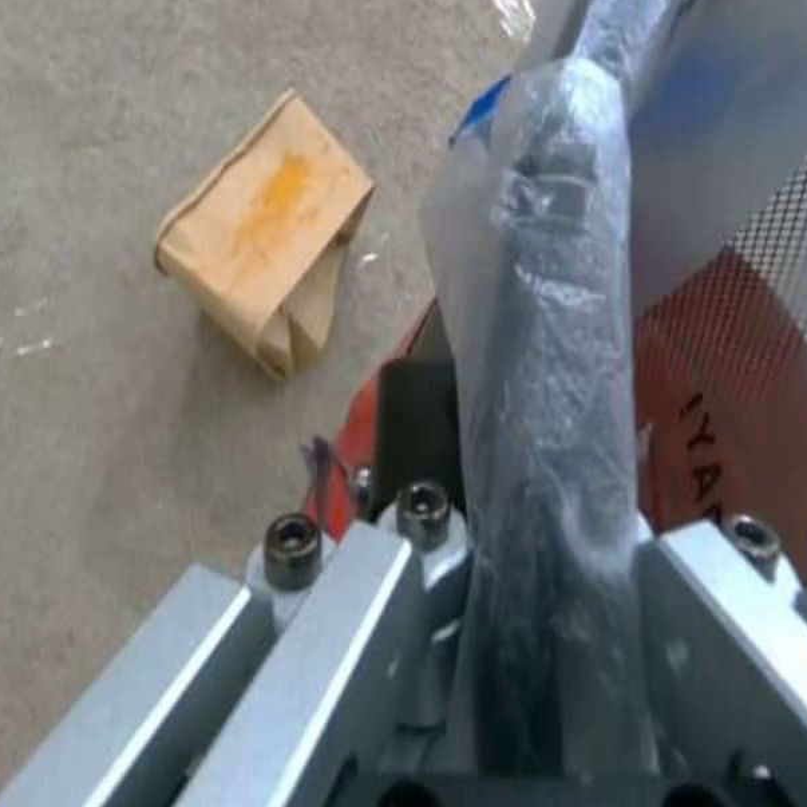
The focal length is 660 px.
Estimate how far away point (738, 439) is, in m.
0.212
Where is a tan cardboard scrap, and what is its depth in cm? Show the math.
Position in the image: (254, 238)
Opposite edges: (212, 315), (358, 165)
Size in the image = sqrt((358 - 212)^2 + (315 - 165)^2) = 209 px
True size: about 13.4 cm
Depth = focal length * true size / size in the image = 660 * 13.4 / 209 = 42.3 cm
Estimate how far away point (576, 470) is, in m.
0.092
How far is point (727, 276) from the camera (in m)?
0.204
